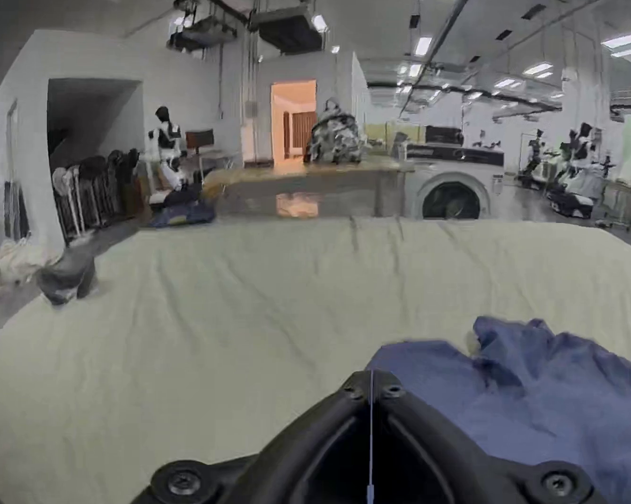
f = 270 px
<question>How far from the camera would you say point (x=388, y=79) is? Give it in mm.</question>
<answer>6456 mm</answer>
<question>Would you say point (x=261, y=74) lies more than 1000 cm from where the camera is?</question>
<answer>No</answer>
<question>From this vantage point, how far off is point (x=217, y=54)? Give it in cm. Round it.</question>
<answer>494 cm</answer>
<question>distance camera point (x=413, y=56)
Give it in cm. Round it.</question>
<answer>595 cm</answer>
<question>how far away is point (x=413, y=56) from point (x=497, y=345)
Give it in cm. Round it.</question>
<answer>834 cm</answer>
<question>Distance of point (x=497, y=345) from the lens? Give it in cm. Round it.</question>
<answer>30 cm</answer>
